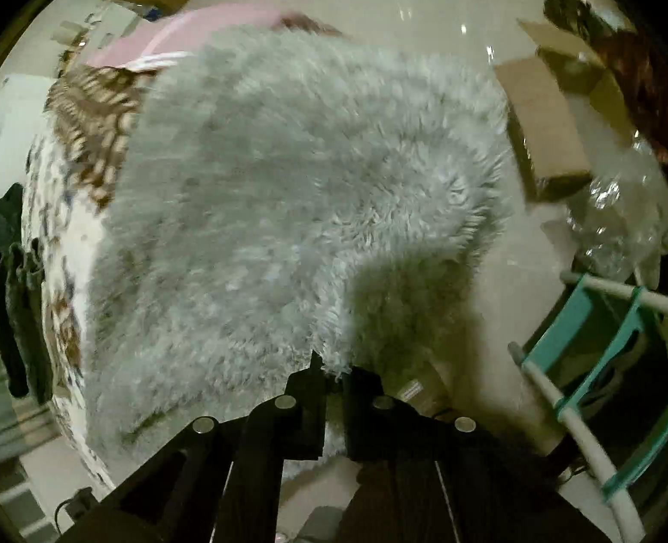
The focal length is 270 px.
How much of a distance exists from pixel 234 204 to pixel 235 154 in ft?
0.093

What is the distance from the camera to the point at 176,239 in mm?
125

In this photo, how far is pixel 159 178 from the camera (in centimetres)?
12.7

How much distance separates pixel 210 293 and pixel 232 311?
0.015 metres

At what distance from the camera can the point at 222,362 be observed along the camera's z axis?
0.122 m

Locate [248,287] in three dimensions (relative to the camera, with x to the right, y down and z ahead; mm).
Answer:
(-41, 8, 123)

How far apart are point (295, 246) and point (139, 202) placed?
10.7cm

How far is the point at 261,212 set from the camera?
0.122 m

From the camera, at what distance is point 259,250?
12.3cm

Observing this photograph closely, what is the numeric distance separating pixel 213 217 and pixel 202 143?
1.85 inches

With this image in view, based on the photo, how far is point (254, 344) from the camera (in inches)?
4.81

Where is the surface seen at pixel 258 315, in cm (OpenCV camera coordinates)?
(-3.6, 2.1, 12.3)

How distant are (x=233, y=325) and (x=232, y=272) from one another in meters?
0.026

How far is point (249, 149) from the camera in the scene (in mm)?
122

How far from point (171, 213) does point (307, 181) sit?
7.9 centimetres

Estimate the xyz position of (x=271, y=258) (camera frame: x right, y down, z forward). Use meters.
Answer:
(-0.029, -0.006, 0.123)

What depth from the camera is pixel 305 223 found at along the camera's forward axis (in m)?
0.122

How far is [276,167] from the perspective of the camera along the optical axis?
12.1 cm
